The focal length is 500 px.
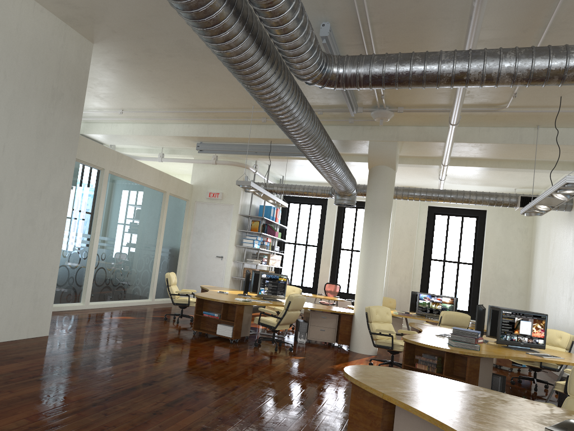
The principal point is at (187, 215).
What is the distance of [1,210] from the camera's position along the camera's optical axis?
6275 millimetres

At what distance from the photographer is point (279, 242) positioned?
17.5m

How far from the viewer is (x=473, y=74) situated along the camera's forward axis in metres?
4.57

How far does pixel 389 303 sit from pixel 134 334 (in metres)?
8.06

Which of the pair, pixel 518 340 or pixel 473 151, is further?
pixel 473 151

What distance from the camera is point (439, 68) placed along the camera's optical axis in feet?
15.3

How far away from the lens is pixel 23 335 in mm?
6817

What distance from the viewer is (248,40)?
14.8ft

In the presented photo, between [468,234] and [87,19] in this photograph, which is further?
[468,234]

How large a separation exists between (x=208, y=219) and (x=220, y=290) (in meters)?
3.72

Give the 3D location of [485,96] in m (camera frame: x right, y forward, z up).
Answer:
(4.55, 7.60, 1.81)

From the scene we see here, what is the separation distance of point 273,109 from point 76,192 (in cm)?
532

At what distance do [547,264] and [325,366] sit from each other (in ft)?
26.5

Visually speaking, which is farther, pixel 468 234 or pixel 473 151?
pixel 468 234

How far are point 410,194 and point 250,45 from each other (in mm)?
8836

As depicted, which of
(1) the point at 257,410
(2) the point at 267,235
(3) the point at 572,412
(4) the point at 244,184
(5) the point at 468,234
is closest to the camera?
(3) the point at 572,412

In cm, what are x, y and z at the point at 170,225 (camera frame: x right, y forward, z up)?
(-49, 1394, -29)

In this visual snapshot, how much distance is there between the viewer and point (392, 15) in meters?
5.65

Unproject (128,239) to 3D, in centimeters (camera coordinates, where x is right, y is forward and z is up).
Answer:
(-144, 1202, -59)

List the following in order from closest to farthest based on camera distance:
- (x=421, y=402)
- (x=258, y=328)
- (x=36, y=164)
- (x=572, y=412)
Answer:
1. (x=421, y=402)
2. (x=572, y=412)
3. (x=36, y=164)
4. (x=258, y=328)

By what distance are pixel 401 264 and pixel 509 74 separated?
1187 centimetres

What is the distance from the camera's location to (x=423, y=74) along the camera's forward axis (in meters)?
4.74

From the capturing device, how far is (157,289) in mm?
13616
